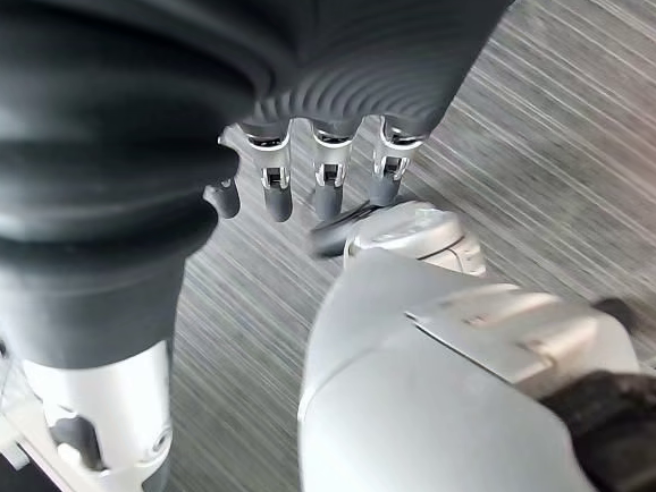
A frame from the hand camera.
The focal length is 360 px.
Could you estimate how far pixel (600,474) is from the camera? 10.1 centimetres
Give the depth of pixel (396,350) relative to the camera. 14.3 centimetres
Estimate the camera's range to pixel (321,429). 12.5 centimetres
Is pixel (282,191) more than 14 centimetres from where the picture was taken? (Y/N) Y
